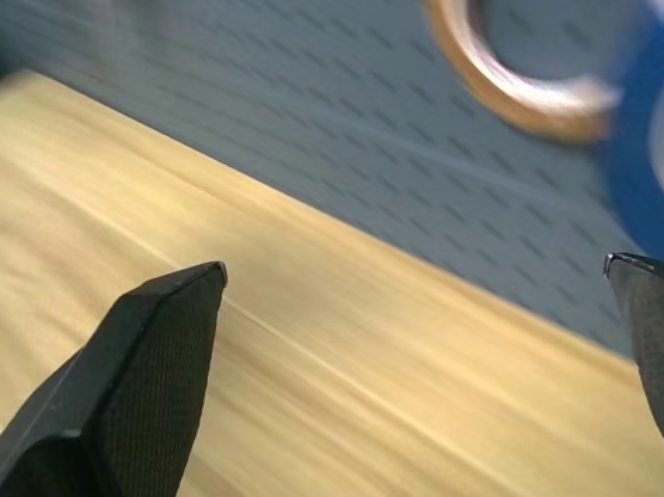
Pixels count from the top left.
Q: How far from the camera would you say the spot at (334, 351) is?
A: 33.1 centimetres
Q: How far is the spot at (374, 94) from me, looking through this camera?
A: 28.8 centimetres
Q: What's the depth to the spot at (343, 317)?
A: 34.5 centimetres
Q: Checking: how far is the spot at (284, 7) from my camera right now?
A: 28.9 centimetres
